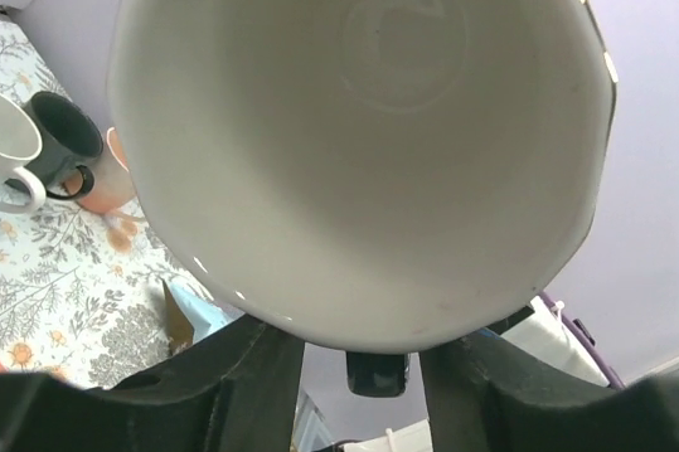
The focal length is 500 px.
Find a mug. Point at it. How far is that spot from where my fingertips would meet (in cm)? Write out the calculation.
Where the fingertips would meet: pixel (359, 290), depth ≈ 14.9 cm
Mug: pixel (5, 139), depth ≈ 49.9 cm
Ahead = object depth - fingertip depth = 49.9 - 14.9 = 35.0 cm
Right of the fingertips ≈ -36.5 cm
Down from the fingertips ≈ -11.2 cm
Distance = sqrt(ahead^2 + right^2 + down^2) = sqrt(35.0^2 + (-36.5)^2 + (-11.2)^2) = 51.8 cm
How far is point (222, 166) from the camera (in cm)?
10.8
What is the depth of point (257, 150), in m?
0.11
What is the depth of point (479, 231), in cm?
10.4
